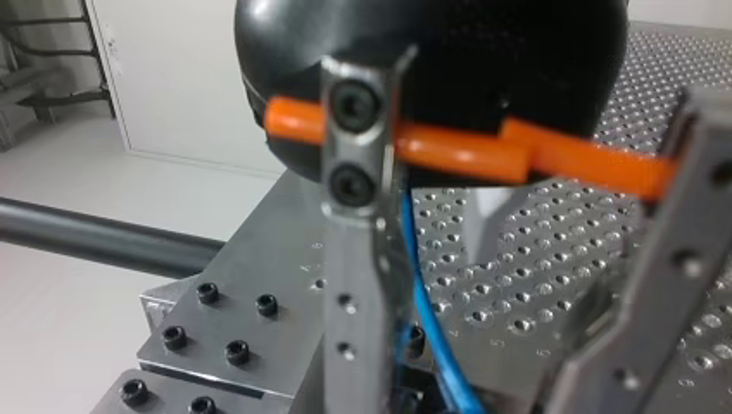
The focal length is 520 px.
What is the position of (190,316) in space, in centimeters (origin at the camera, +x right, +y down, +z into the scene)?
(-8.4, 4.3, 24.4)

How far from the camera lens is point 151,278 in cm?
128.6

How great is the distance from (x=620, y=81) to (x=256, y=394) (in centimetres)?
48.5

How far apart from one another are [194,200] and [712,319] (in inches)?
57.29

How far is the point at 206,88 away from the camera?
60.05 inches

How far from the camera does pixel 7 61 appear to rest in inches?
69.15

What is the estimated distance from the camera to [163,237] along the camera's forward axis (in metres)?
0.344

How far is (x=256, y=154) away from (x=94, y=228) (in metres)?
1.316

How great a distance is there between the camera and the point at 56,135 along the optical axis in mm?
1829

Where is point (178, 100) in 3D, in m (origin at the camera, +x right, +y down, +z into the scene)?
(-0.576, -0.366, 1.569)

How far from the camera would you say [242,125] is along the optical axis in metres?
1.575

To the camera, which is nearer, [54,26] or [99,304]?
[99,304]

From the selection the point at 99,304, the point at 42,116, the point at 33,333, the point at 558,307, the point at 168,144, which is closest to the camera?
the point at 558,307

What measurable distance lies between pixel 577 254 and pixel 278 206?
0.179m

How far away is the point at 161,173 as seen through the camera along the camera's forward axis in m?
1.652

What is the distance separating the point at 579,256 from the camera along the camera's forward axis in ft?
0.976

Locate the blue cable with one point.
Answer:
(427, 318)

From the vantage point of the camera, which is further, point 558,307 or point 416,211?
point 416,211
